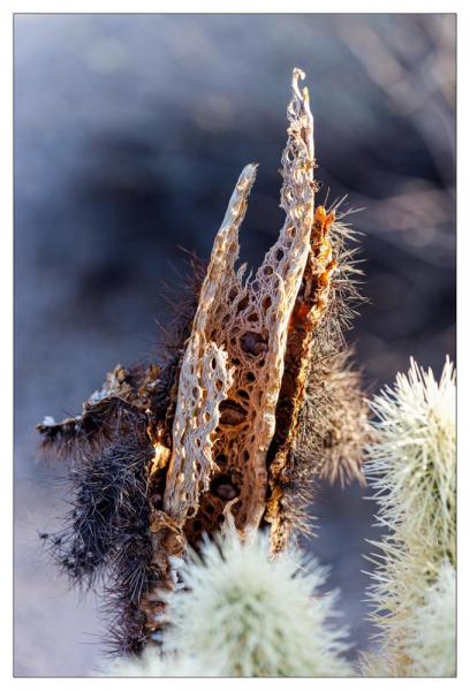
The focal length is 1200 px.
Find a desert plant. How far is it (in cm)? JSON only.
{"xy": [414, 525], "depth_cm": 38.9}
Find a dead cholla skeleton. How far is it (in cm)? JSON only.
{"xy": [222, 405], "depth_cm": 41.3}
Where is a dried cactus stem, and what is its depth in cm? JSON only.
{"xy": [298, 369], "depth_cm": 40.5}
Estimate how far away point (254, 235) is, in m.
0.520
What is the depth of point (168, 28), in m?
0.467
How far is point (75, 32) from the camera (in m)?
0.464
